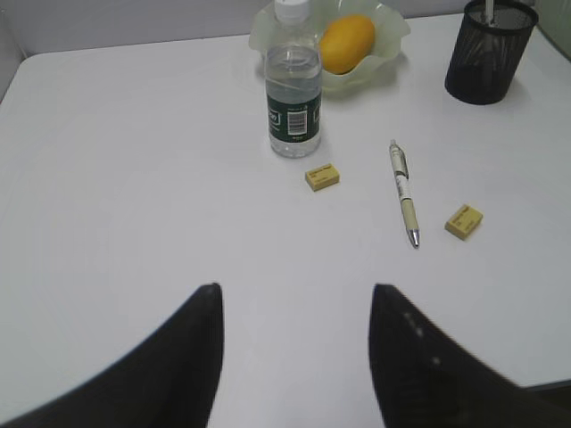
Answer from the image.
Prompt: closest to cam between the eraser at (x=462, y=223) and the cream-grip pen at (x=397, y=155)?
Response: The eraser

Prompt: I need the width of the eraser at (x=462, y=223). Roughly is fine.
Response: 0.02 metres

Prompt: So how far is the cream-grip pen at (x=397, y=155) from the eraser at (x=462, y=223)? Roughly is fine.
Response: 0.11 metres

